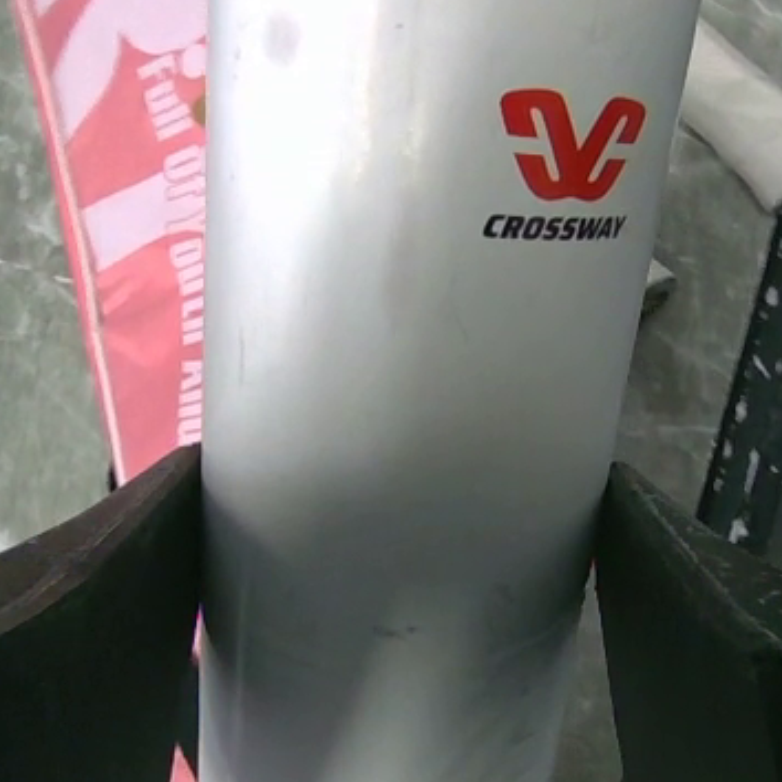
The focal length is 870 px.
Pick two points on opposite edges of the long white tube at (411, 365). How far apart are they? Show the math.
Real span ≈ 5.7 cm
Edges: (207, 363), (627, 368)
Span in the image = √((627 − 207)² + (368 − 363)²) = 420 px
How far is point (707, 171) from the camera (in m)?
0.291
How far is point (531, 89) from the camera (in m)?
0.094
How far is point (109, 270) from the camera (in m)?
0.338
